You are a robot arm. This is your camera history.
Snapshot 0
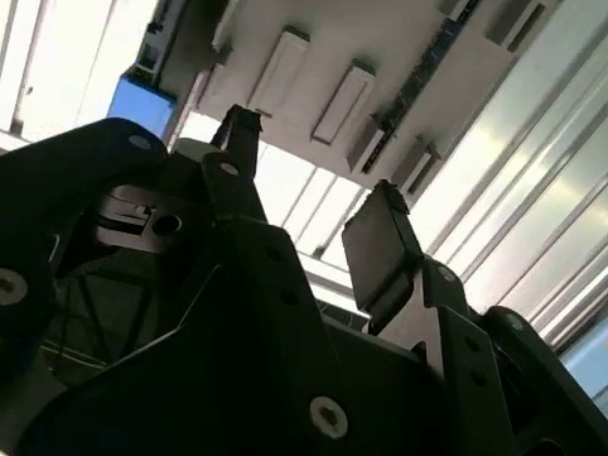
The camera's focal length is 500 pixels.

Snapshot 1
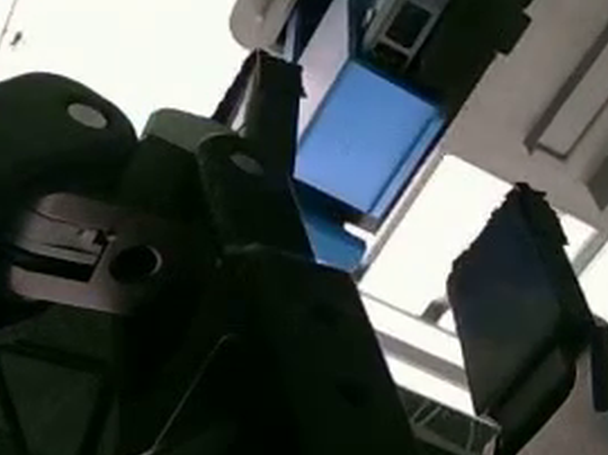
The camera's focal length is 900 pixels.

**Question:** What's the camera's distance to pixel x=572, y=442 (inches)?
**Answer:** I'd estimate 4 inches.

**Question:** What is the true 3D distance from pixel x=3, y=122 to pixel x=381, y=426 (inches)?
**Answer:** Around 2 inches.

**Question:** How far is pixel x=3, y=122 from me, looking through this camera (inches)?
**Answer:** It's about 4 inches away.

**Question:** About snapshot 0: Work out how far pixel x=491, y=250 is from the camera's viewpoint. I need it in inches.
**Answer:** Maybe 16 inches.

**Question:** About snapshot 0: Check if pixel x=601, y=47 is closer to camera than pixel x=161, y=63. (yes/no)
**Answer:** No.

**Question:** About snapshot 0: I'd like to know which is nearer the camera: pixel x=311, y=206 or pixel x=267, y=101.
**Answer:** It's pixel x=267, y=101.

